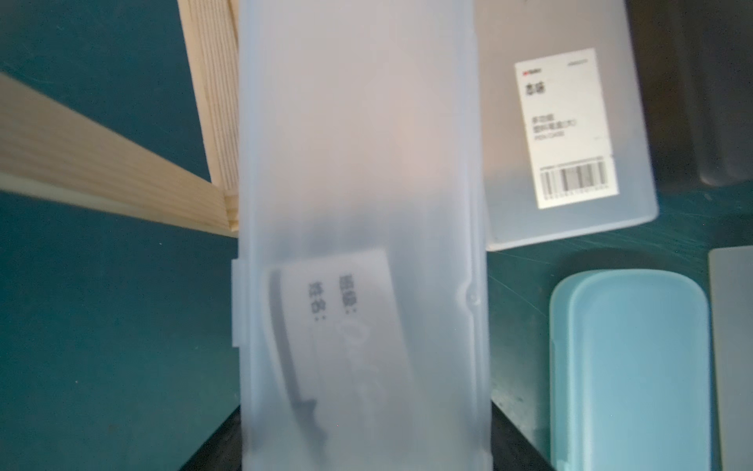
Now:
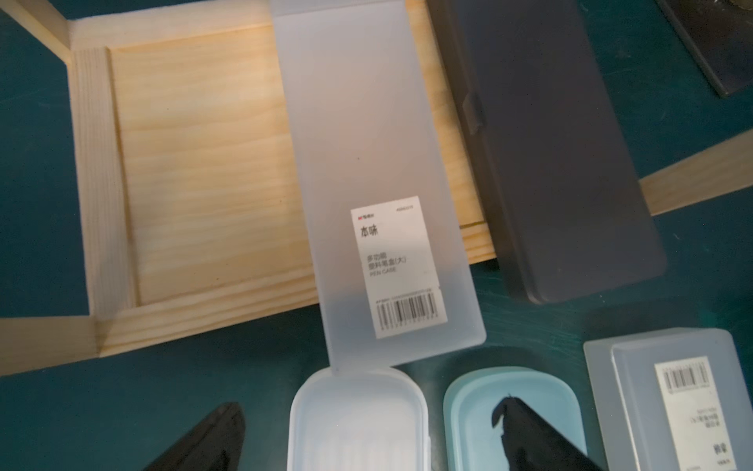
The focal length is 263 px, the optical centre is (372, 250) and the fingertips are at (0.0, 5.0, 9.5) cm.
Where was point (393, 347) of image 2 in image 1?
[556, 219]
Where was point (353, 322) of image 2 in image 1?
[514, 191]
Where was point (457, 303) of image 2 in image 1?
[629, 174]
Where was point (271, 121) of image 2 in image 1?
out of view
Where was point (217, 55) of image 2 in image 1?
out of view
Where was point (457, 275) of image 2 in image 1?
[632, 143]
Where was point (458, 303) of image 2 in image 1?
[631, 174]
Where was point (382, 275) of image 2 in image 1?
[548, 139]
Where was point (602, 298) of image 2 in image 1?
[739, 204]
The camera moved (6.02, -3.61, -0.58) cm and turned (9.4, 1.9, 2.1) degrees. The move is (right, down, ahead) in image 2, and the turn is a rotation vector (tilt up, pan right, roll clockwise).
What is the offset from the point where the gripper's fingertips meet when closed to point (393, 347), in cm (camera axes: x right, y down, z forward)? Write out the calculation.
Same point in image 1: (556, 219)
Lens distortion: small
Corrected for the turn = (556, 219) rotated by (-9.4, -1.9, -2.1) degrees = (542, 256)
Parallax in x = 542 − 393 = 149 px
Pixels from centre = 542 − 372 = 170 px
Depth = (focal length × move right − pixels from centre × move ahead) / parallax = (263 × 6.02 − 170 × (-0.58)) / 149 = (1583.26 − (-98.6)) / 149 = 1681.86 / 149 = 11.3 cm
Right of the camera ≈ 0.9 cm
Down from the camera ≈ 3.9 cm
From the fingertips = (right, down, depth) − fingertips = (0.9, 3.9, 11.3) − (0.0, 5.0, 9.5) = (0.9, -1.1, 1.8) cm
Between the fingers? no
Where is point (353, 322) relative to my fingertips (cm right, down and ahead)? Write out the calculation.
Same point in image 1: (514, 191)
Lens distortion: small
Corrected for the turn = (514, 191) rotated by (-9.4, -1.9, -2.1) degrees = (498, 231)
Parallax in x = 498 − 353 = 145 px
Pixels from centre = 498 − 372 = 126 px
Depth = (focal length × move right − pixels from centre × move ahead) / parallax = (263 × 6.02 − 126 × (-0.58)) / 145 = (1583.26 − (-73.08)) / 145 = 1656.34 / 145 = 11.4 cm
Right of the camera ≈ -0.8 cm
Down from the camera ≈ 2.9 cm
From the fingertips = (right, down, depth) − fingertips = (-0.8, 2.9, 11.4) − (0.0, 5.0, 9.5) = (-0.8, -2.1, 1.9) cm
Between the fingers? no
